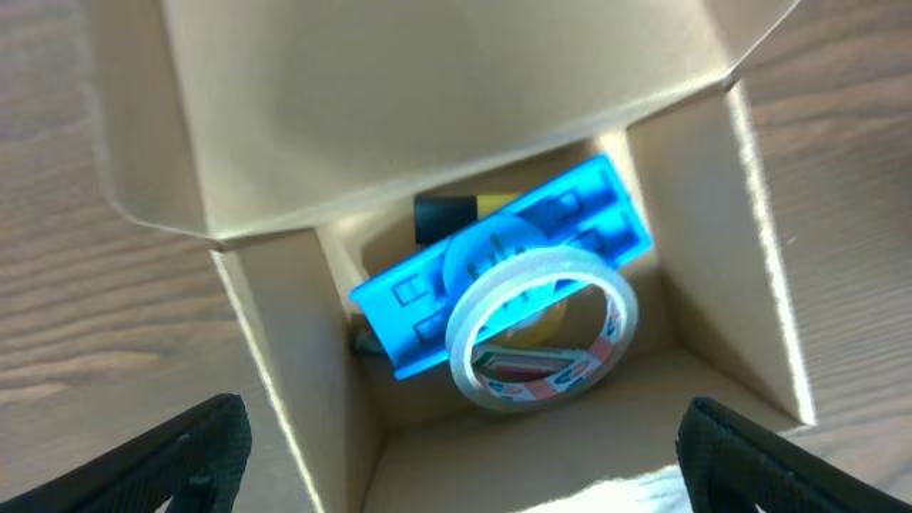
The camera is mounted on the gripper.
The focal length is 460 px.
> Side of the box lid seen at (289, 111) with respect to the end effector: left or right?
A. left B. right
A
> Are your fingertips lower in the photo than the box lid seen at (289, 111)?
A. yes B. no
A
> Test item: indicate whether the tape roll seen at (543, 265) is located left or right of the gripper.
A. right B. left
A
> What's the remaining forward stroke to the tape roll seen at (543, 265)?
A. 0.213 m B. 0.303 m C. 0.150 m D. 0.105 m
D
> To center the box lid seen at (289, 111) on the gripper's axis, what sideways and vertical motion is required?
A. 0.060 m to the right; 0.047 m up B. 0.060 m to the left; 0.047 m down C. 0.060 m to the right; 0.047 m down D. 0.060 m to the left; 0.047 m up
D
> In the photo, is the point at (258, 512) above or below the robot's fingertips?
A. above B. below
B
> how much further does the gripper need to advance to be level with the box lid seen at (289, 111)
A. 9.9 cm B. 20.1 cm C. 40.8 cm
A
